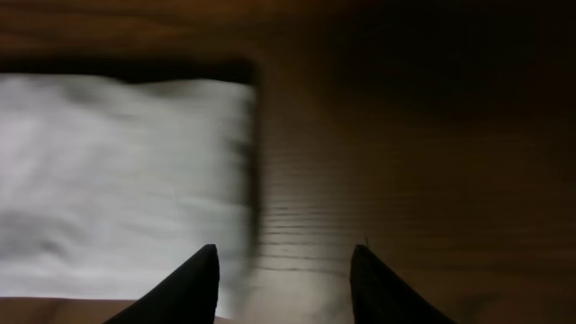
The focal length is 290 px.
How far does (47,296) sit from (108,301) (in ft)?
0.18

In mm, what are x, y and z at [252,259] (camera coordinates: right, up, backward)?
(-24, -71, -209)

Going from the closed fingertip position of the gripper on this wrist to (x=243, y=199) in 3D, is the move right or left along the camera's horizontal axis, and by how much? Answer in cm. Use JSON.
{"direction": "left", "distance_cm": 2.9}

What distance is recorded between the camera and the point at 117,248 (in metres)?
0.22

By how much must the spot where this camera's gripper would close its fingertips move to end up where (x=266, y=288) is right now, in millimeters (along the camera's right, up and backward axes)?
(-13, -58, -117)

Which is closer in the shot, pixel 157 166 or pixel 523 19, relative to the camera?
pixel 523 19

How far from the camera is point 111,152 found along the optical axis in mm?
209

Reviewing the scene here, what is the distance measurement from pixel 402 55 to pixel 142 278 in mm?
243

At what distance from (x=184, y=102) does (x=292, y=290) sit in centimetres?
15.1

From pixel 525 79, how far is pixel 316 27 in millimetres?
124

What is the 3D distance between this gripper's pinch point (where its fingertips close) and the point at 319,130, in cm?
10.9

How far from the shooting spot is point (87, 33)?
195 mm

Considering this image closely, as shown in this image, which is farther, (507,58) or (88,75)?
(88,75)

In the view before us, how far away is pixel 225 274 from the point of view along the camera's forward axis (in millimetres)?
214

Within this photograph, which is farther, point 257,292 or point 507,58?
point 257,292

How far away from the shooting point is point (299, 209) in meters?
0.20

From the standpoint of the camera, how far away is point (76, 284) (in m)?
0.23

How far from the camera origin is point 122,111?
0.20 m

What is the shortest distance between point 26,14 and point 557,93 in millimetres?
340

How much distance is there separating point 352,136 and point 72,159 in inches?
7.97

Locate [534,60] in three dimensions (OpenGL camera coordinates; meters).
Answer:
(0.141, 0.057, -0.164)

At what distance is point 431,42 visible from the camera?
0.556 feet

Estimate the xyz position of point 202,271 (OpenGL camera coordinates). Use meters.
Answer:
(-0.022, -0.029, -0.075)

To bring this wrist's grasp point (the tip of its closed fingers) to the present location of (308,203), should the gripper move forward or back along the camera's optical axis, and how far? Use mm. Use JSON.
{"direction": "forward", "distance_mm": 101}

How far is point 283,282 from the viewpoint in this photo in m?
0.21
